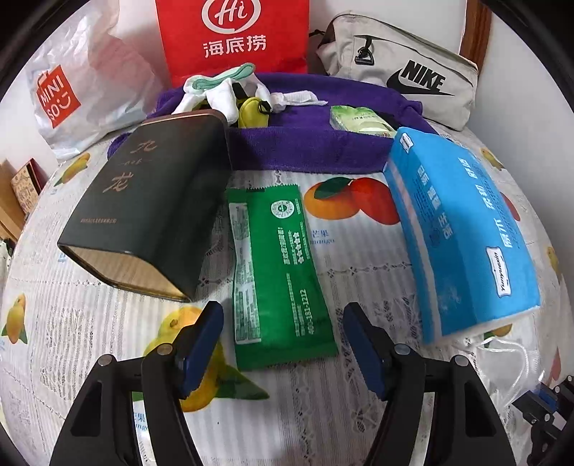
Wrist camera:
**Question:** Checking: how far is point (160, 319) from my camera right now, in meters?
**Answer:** 0.116 m

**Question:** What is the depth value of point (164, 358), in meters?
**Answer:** 0.066 m

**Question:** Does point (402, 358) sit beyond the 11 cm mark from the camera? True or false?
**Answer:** false

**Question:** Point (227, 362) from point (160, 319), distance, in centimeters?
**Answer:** 5.0 cm

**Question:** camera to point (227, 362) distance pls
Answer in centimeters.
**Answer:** 10.6 cm

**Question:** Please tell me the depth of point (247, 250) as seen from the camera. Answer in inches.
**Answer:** 5.5 in

